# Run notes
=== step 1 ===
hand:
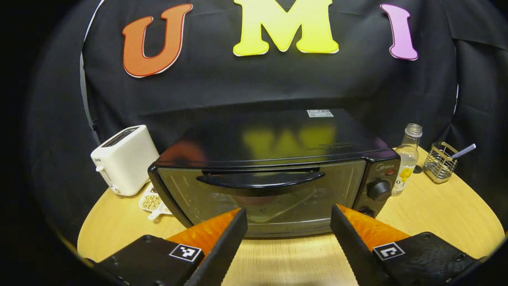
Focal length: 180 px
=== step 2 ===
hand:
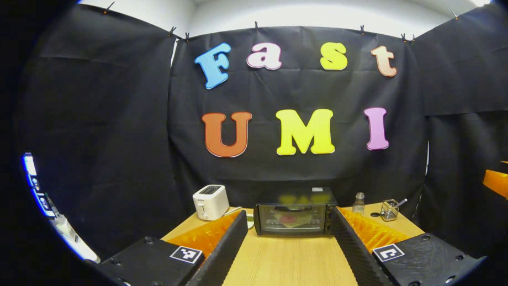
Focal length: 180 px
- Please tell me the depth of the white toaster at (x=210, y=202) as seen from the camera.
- Approximately 76.5 centimeters
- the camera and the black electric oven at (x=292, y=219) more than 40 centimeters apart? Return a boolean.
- True
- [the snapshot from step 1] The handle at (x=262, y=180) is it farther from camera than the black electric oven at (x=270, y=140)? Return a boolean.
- False
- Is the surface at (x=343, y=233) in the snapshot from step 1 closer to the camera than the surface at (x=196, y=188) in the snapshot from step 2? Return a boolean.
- True
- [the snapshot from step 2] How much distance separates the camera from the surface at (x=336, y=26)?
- Approximately 88.8 centimeters
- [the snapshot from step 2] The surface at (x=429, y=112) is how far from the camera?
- Approximately 70.7 centimeters
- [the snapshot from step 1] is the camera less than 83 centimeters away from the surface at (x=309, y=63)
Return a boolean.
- True
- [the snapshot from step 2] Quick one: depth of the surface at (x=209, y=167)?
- Approximately 103.8 centimeters
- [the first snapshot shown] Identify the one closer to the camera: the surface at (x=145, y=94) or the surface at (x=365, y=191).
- The surface at (x=365, y=191)
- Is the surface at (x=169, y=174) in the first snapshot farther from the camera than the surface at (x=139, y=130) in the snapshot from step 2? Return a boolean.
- False
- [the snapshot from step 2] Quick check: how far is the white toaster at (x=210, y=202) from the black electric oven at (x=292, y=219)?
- Approximately 37.8 centimeters
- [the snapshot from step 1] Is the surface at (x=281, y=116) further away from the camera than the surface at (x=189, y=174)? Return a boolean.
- True
